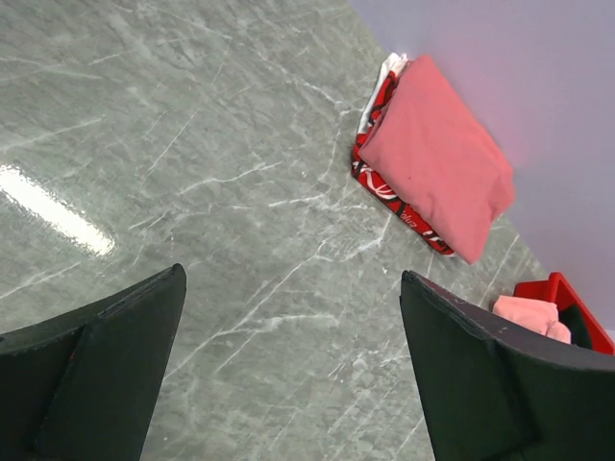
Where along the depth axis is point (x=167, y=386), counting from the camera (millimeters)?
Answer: 343
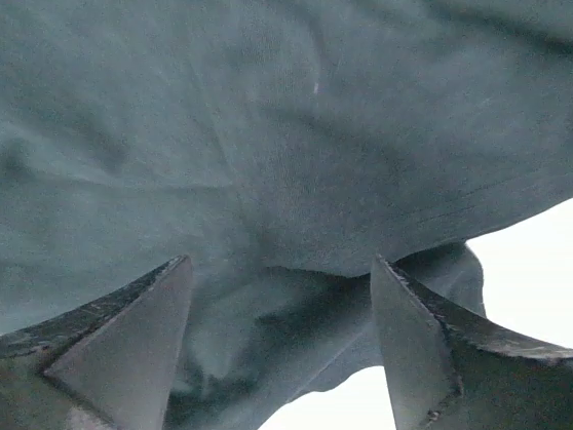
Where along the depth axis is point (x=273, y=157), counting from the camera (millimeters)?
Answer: 178
